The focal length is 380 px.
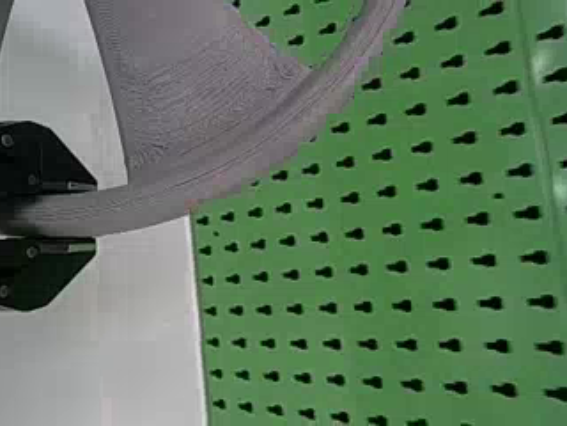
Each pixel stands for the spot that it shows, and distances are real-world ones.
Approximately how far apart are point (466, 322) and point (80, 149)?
0.53m

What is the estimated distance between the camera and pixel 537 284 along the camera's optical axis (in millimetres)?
457

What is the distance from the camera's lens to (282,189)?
585 millimetres

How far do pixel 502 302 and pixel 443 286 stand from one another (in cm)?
6.4

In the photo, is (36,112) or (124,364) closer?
(36,112)

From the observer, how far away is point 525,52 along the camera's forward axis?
0.47 m

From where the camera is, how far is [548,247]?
45.5cm

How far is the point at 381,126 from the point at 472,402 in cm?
36.1

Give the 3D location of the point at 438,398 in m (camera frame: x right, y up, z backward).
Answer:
(0.193, -0.232, -0.491)

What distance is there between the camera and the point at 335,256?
0.55 m

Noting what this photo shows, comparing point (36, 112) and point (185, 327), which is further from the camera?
point (185, 327)

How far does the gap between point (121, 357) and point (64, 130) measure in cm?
29.7

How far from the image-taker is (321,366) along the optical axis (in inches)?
21.65

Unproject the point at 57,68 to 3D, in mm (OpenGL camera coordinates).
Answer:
(-281, 180, -451)

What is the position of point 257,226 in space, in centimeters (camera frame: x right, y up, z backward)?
(-4.1, -2.1, -59.9)

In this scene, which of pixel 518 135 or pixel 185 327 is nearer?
pixel 518 135

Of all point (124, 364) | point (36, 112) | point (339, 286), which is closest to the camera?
point (36, 112)

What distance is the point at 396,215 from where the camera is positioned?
1.705ft

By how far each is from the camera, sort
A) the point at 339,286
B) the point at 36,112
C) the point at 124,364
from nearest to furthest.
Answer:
the point at 36,112
the point at 124,364
the point at 339,286

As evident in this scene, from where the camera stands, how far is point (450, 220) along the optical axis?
494 mm

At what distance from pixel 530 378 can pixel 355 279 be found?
0.22m

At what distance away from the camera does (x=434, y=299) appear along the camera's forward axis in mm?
497

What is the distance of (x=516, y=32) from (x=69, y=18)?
1.825ft
